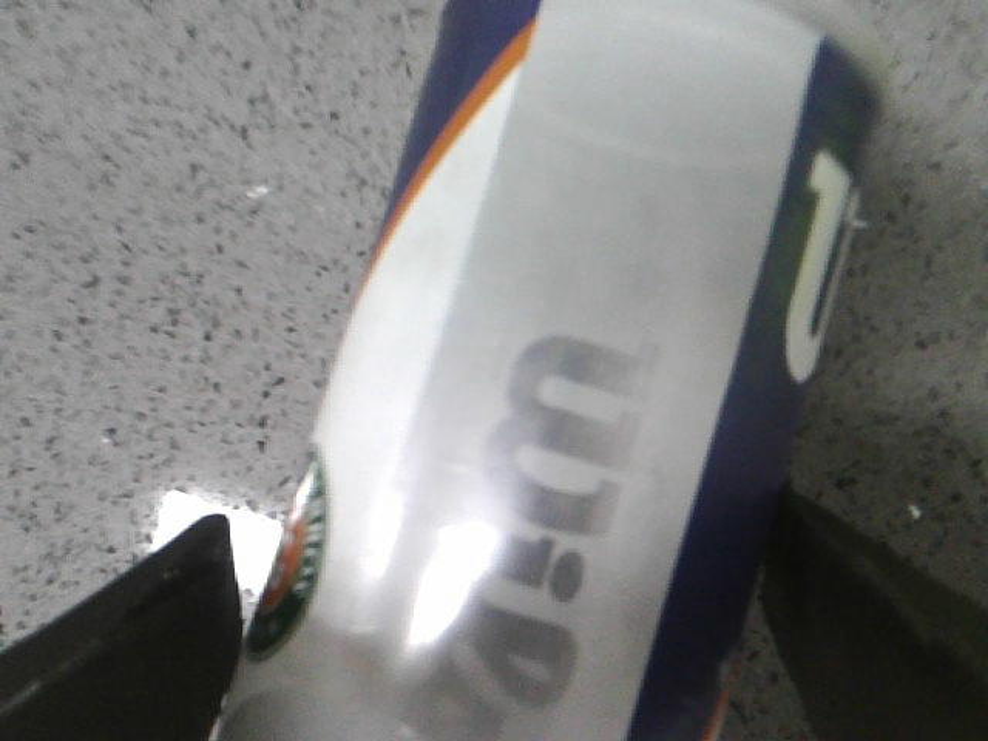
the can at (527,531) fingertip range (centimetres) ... 2.8
